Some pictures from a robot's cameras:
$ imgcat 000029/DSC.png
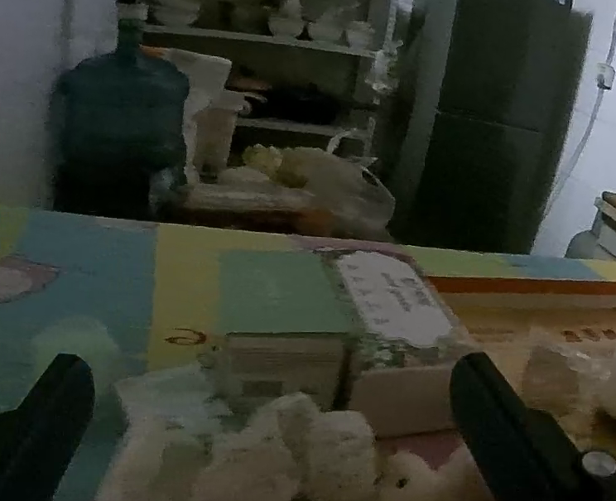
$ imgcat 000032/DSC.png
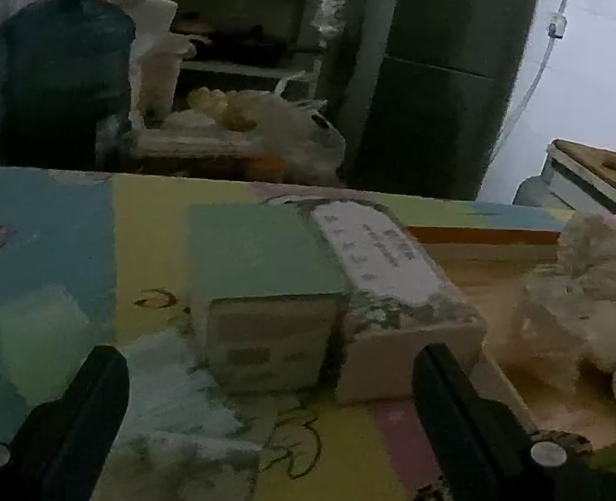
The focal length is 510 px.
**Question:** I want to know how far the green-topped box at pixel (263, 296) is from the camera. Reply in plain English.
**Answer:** The range from the camera to the green-topped box at pixel (263, 296) is 0.23 meters.

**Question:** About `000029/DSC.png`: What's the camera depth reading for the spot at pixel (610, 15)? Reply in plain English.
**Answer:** Along the camera's viewing axis, the spot at pixel (610, 15) is 1.76 meters out.

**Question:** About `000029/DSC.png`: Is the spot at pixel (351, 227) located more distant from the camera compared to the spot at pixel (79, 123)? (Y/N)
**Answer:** Y

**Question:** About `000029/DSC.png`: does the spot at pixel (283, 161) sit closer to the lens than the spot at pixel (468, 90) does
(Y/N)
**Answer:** Y

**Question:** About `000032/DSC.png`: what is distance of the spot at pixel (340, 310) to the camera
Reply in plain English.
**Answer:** In camera coordinates, the spot at pixel (340, 310) has a depth of 0.26 meters.

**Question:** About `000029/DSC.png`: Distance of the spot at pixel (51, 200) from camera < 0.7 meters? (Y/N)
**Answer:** N

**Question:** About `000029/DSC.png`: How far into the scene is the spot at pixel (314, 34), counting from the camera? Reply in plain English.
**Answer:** Seen from the camera, the spot at pixel (314, 34) lies at a depth of 1.90 meters.

